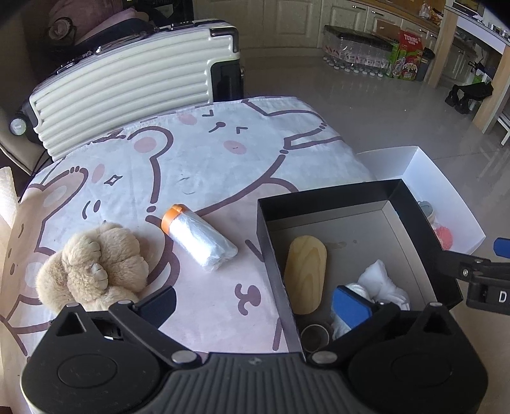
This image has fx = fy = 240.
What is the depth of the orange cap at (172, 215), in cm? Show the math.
Actual size ≈ 3.9 cm
Opposite edges: (161, 229), (182, 204)
Size in the image = √((182 - 161)² + (229 - 204)²) = 33 px
Depth = focal length × actual size / size in the image = 240 × 3.9 / 33 = 28.4 cm
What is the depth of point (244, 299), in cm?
25.7
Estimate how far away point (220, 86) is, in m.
0.441
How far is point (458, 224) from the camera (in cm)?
43.7
